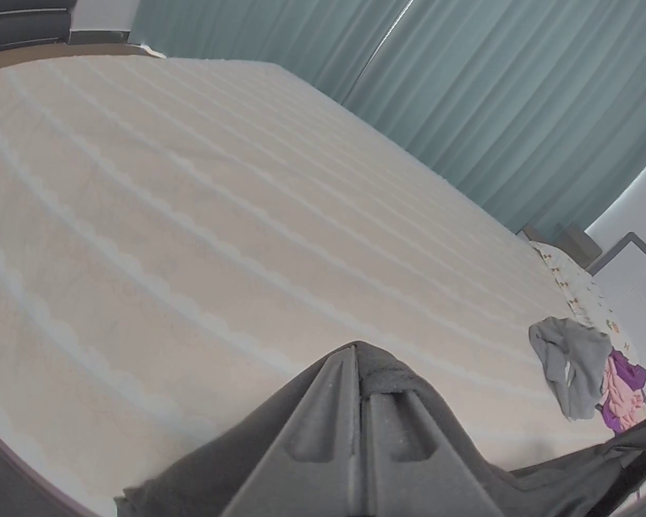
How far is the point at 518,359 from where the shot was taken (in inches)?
15.62

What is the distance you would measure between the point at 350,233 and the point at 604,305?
1.183m

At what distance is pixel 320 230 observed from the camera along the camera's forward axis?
37.2 cm

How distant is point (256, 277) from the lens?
10.69 inches

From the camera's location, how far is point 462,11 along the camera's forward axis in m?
0.838

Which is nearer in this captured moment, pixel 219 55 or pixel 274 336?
pixel 274 336

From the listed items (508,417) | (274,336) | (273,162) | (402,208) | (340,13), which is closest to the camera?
(274,336)

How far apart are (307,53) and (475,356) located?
1.495 m

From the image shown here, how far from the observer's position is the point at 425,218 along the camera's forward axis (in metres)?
0.606

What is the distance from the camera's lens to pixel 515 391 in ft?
1.097

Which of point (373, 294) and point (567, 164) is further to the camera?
point (567, 164)

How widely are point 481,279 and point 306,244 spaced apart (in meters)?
0.422

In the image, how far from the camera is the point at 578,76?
799 millimetres

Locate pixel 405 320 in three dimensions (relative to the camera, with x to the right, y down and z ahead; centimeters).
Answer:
(10.4, 8.1, 33.5)

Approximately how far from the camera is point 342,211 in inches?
17.20

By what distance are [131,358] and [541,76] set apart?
1694 mm

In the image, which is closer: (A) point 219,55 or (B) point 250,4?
(B) point 250,4

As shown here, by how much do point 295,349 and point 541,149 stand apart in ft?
5.254

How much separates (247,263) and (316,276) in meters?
0.080

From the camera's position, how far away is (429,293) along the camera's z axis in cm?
40.2

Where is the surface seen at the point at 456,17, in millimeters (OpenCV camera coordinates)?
(600, -1128, 864)

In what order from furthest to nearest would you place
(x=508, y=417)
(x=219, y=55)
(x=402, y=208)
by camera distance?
(x=219, y=55)
(x=402, y=208)
(x=508, y=417)

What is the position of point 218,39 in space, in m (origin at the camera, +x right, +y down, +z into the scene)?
(-0.658, -1.237, 1.235)
